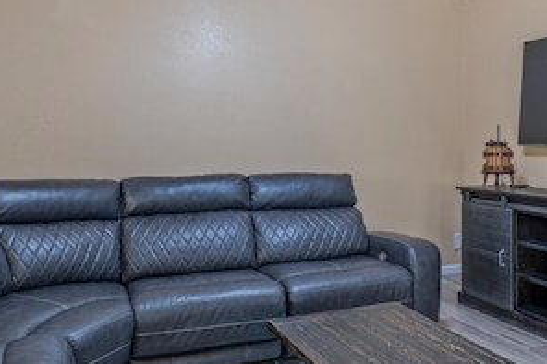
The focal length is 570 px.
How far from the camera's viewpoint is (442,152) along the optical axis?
16.0 ft

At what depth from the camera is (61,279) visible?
3.37m

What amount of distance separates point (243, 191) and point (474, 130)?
2228 millimetres

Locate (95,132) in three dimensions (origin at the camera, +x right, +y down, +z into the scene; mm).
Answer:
(-1170, -351, 3984)

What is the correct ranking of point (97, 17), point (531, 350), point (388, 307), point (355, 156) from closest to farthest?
1. point (388, 307)
2. point (531, 350)
3. point (97, 17)
4. point (355, 156)

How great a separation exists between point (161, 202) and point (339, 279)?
1.19m

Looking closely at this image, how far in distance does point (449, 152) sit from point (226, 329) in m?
2.75

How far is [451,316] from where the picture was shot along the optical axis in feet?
12.9

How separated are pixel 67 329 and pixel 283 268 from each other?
1.31 metres

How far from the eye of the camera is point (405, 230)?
4.79m

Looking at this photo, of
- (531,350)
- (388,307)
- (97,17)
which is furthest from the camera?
(97,17)

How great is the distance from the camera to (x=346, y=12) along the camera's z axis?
4492 mm

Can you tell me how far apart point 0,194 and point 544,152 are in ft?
11.7

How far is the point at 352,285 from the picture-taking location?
3.30 metres

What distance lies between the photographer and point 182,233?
359 centimetres

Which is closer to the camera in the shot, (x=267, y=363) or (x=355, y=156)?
(x=267, y=363)

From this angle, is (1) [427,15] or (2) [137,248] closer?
(2) [137,248]

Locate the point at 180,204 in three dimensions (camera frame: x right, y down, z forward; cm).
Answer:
(-56, 12, 367)

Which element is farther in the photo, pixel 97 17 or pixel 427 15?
pixel 427 15

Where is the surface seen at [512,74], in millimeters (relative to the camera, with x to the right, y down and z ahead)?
(1921, -858, 4281)

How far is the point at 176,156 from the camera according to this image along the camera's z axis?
417 centimetres

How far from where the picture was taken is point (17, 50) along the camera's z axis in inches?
149

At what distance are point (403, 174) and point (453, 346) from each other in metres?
2.70
